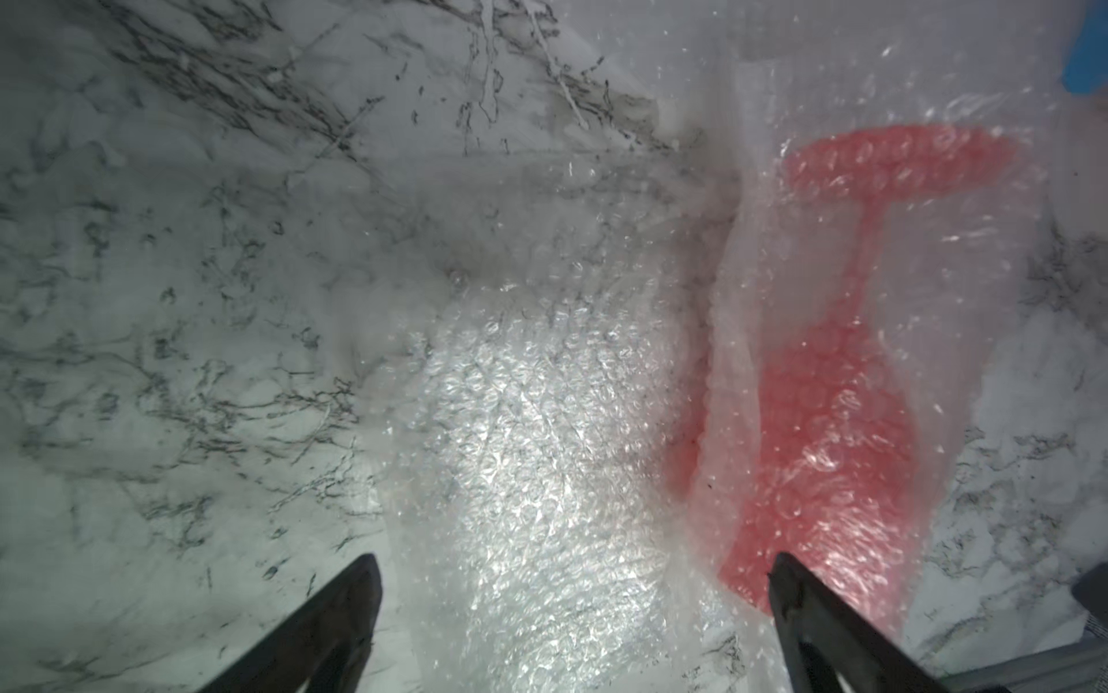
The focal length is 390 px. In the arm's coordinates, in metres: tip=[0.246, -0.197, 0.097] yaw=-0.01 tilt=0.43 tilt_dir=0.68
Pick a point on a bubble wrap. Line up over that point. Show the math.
Bubble wrap: pixel (528, 402)
Where the gripper would land: (502, 433)
Error right in the picture ≈ 0.013 m
Error up in the picture ≈ 0.013 m
Picture right, in the arm's axes = (cos(yaw), sin(yaw)) = (cos(-0.01), sin(-0.01)) = (1.000, -0.010)
Picture up, in the arm's axes = (-sin(yaw), cos(yaw)) = (0.010, 1.000)
Move = error right * picture right + error up * picture up = 0.013 * (1.000, -0.010) + 0.013 * (0.010, 1.000) = (0.013, 0.013) m
New position = tip + move = (0.246, -0.197) + (0.013, 0.013) = (0.259, -0.184) m
Length of the move = sqrt(0.013^2 + 0.013^2) = 0.018 m
Lined up before the move (within 0.02 m)? 0.018 < 0.02, so yes
